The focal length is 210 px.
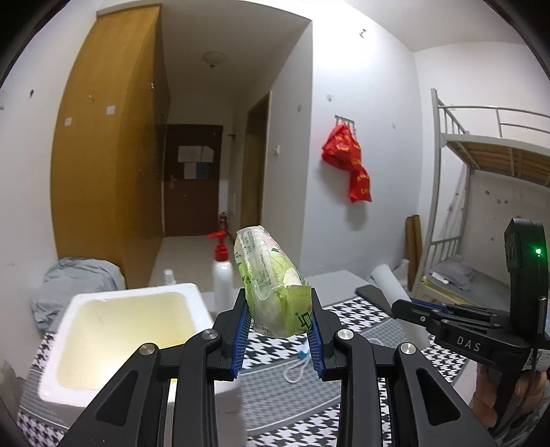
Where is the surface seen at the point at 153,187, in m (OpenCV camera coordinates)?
(-1.647, -0.684, 2.422)

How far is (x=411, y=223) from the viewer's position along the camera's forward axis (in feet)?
6.722

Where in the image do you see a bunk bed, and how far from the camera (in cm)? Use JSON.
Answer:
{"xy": [437, 172], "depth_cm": 105.6}

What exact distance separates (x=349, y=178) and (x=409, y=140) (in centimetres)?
107.6

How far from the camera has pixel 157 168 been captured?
2.690 metres

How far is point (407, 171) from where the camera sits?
6.133ft

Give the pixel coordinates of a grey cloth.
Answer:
(75,279)

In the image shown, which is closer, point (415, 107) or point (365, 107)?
point (365, 107)

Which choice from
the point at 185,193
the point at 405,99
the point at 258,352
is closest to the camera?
the point at 258,352

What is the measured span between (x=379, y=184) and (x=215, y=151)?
9.603 feet

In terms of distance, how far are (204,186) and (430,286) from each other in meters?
3.647

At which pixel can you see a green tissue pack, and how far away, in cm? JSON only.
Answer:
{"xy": [272, 282], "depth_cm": 10.4}

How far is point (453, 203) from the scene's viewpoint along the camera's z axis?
1.669 metres

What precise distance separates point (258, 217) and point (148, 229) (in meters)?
1.407

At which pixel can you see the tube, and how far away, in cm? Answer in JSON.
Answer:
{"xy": [388, 286], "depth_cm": 19.8}

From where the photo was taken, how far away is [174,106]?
292.9cm

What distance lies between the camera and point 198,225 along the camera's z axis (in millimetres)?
3737

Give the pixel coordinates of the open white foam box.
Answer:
(86, 344)

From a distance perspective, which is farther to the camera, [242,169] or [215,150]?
[215,150]

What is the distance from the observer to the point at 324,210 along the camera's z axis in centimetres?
154.0

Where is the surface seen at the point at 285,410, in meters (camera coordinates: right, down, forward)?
(0.013, 0.245, 0.230)

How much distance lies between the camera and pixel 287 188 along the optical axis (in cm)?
170.7
